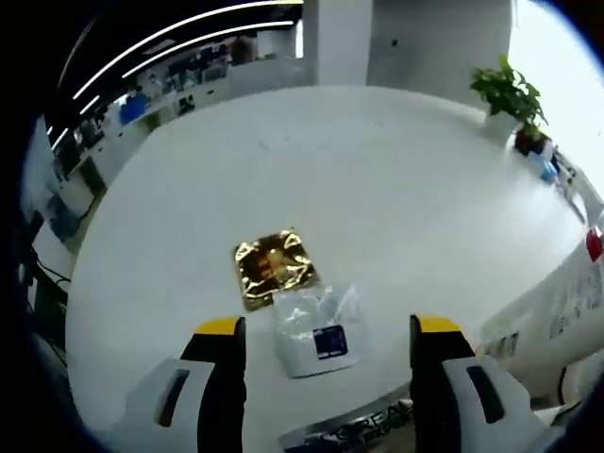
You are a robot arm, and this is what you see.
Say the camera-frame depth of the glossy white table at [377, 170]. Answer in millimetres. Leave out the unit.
257

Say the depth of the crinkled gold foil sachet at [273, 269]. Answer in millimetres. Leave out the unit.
163

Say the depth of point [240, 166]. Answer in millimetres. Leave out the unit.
268

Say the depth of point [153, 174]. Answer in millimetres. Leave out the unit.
284

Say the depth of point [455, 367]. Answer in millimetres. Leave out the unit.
53

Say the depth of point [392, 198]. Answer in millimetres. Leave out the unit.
220

